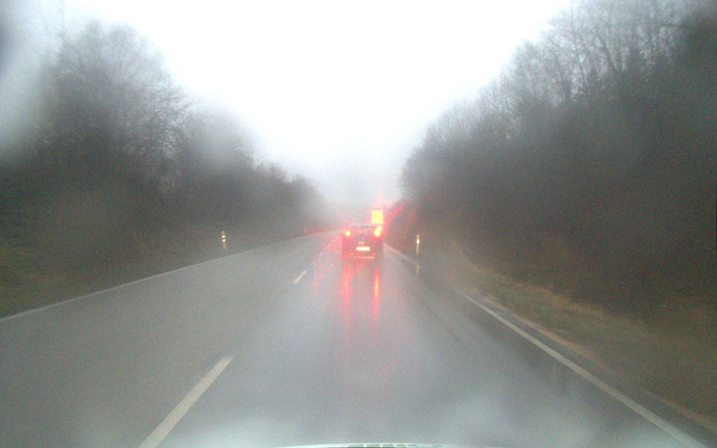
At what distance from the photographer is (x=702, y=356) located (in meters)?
6.89

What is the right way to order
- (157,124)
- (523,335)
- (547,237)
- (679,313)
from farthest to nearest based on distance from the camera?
1. (157,124)
2. (547,237)
3. (679,313)
4. (523,335)

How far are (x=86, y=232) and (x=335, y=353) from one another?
1781cm

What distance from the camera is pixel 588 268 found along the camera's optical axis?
16.8m

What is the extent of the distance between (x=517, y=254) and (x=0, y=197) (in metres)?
19.0

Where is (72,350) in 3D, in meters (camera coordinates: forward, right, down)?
(7.15, -3.46, 1.47)

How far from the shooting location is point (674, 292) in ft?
48.4

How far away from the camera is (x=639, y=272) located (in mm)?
16421

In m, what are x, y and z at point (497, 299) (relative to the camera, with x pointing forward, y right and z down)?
(12.36, 2.73, 1.55)

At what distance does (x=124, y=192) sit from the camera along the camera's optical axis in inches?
1080

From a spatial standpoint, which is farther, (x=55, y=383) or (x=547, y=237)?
(x=547, y=237)

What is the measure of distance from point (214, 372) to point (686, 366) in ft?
16.7

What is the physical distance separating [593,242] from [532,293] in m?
5.35

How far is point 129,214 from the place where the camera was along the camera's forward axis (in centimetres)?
2858

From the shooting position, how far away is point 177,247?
29.3m

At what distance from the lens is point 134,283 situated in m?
14.4

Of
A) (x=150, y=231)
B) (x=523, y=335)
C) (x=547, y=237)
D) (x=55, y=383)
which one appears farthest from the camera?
(x=150, y=231)

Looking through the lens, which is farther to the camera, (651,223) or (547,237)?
(547,237)

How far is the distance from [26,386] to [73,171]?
764 inches

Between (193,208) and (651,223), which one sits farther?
(193,208)

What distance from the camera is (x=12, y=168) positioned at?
19.2m

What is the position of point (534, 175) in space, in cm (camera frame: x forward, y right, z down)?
(2563, 723, -181)

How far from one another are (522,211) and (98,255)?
16937 millimetres
